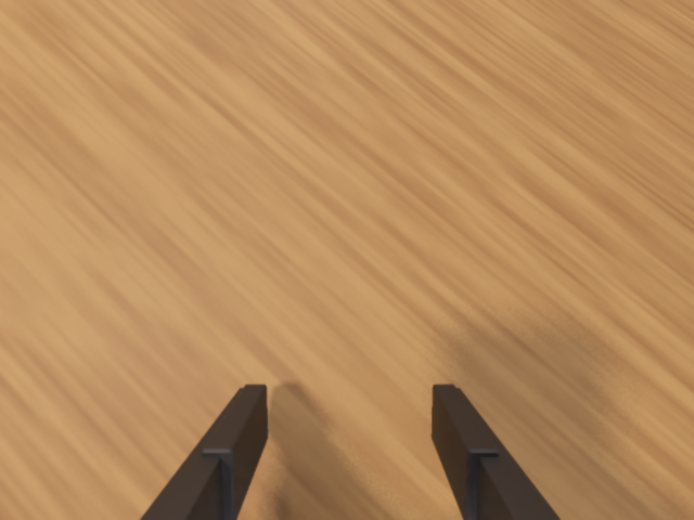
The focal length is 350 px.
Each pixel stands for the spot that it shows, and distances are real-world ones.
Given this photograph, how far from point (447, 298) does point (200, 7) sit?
7.05 inches

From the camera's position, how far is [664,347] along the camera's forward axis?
0.457 ft

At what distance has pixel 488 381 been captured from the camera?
131mm

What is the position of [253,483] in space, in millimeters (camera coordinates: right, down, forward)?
(-31, 75, 117)

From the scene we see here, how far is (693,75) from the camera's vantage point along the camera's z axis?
178 millimetres

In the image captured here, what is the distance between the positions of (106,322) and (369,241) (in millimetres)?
103

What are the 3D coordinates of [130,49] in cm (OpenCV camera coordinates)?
(-9.9, -9.6, 15.9)

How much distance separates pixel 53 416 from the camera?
0.118 metres

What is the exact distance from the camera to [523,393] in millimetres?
131

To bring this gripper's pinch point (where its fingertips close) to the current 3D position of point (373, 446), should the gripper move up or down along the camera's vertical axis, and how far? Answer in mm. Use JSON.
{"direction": "down", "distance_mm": 19}

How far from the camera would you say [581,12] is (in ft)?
0.606

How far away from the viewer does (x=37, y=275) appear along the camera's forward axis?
5.12 inches

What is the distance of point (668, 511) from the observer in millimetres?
123

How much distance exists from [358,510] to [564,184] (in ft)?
0.510

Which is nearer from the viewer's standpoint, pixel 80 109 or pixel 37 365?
pixel 37 365

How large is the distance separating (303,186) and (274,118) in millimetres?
36

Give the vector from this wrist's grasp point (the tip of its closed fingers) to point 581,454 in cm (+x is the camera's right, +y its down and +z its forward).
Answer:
(8.4, 2.3, 1.8)

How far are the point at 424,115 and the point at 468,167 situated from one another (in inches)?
1.26

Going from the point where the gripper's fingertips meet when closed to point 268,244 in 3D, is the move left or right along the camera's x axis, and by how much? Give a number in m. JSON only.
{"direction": "left", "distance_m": 0.032}

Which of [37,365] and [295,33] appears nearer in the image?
[37,365]

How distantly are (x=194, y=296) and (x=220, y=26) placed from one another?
13.0cm

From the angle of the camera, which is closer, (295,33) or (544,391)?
(544,391)

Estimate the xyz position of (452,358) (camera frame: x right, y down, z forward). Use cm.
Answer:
(4.0, 3.7, 13.2)

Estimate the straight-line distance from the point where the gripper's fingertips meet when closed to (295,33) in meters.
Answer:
0.170

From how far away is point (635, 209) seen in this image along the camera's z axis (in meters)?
0.155
